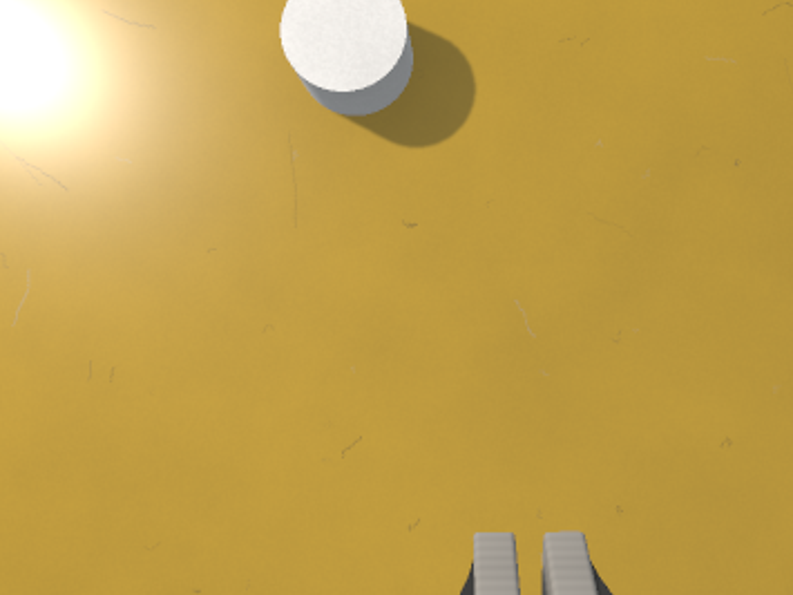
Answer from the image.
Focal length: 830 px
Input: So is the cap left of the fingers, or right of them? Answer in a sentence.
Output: The side of the gripper that the cap is on is the left.
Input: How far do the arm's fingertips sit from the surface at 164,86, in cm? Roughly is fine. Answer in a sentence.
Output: The surface at 164,86 is located 14cm from the end effector's fingertips.
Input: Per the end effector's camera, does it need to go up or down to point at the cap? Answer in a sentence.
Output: Pointing the TCP at the cap means moving it in the image up.
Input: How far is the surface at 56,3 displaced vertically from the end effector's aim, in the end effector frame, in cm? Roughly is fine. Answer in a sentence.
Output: For the arm to point straight at the surface at 56,3, its up/down shift in the gripper's own frame is 8cm up.
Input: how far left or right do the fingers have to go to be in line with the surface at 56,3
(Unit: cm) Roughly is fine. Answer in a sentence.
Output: Laterally, the surface at 56,3 lies away from the gripper tips by 11cm to the left.
